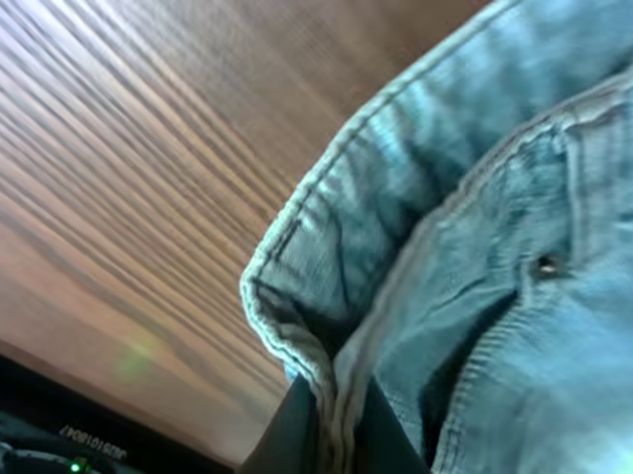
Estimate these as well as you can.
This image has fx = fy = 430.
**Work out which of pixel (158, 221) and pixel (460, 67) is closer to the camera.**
Pixel (460, 67)

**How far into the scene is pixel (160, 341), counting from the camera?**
226 mm

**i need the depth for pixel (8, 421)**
261 mm

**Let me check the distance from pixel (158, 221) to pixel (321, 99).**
83 mm

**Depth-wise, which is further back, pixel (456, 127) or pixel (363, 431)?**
Pixel (456, 127)

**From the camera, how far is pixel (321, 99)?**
125 mm

